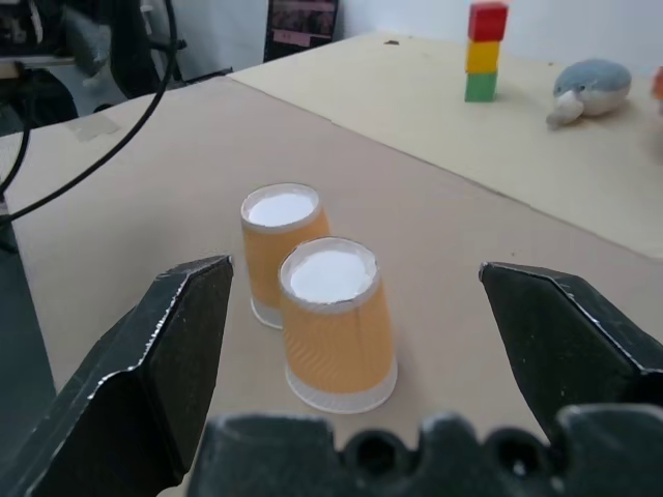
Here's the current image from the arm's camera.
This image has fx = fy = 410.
Q1. Length of the tan cup at pixel (342, 370) (longest side)? Give it in centimeters.
A1. approx. 10.3 centimeters

Q2. Ignore everything else; how wide is the tan cup at pixel (342, 370)? Give it in centimeters.
A2. approx. 5.9 centimeters

Q3. Estimate how far from the lens the tan cup at pixel (342, 370) is. Give it in centimeters.
A3. approx. 22.7 centimeters

